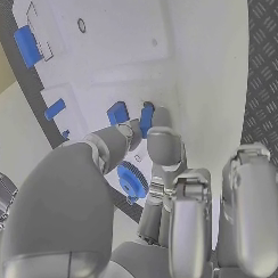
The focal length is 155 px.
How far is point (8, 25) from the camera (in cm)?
28.7
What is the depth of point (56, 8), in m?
0.14
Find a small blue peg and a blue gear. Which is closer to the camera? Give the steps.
Small blue peg: pixel (118, 114), depth ≈ 14.7 cm
Blue gear: pixel (129, 179), depth ≈ 23.3 cm
Depths: 14.7 < 23.3
Closer: small blue peg
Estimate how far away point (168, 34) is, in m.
0.09
